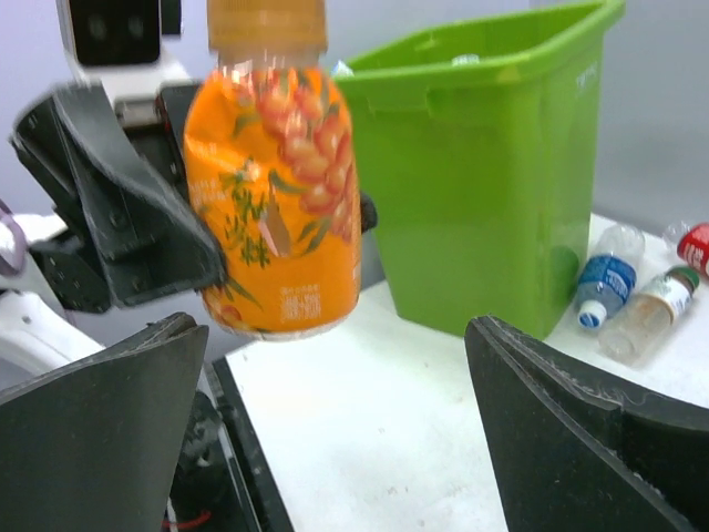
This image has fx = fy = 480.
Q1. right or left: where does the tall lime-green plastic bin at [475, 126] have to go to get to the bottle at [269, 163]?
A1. left

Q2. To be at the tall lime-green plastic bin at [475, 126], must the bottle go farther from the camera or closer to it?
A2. farther

